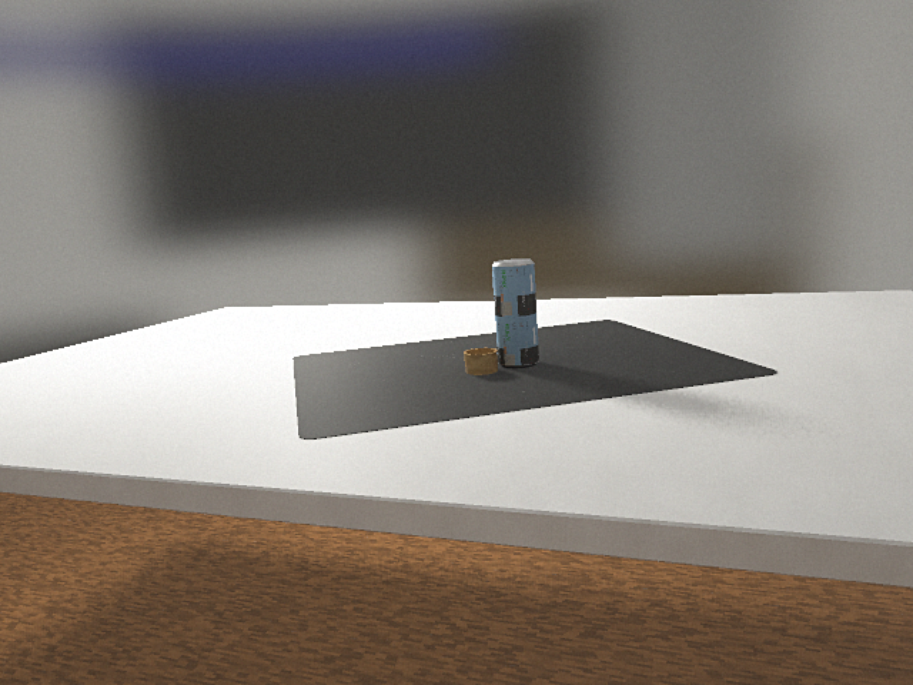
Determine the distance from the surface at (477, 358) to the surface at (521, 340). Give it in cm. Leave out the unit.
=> 6
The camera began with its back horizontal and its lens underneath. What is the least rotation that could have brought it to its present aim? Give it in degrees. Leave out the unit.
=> 79
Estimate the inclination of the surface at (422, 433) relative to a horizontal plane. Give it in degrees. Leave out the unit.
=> 0
